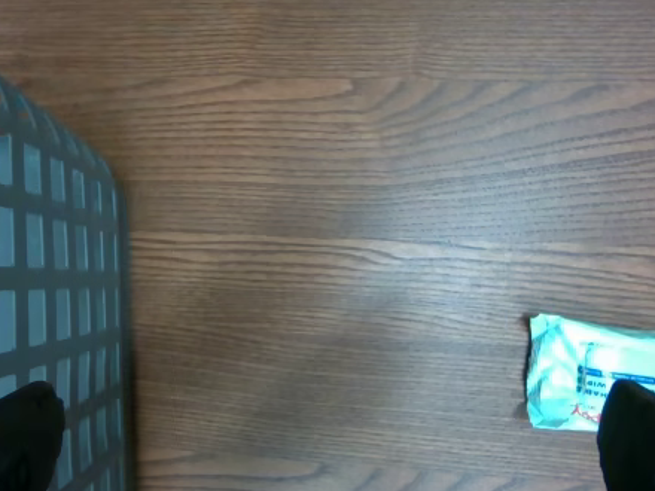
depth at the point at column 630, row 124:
35 cm
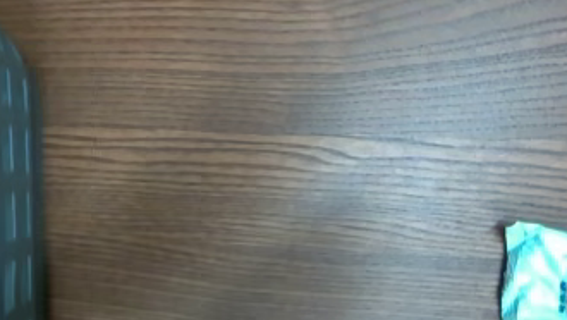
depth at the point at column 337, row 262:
35 cm
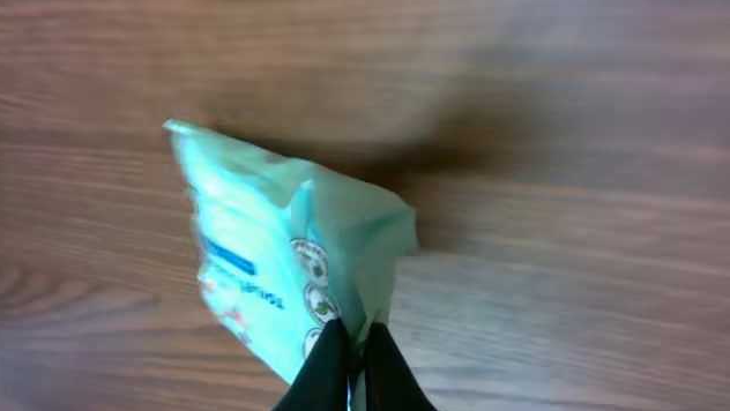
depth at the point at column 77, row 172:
21 cm
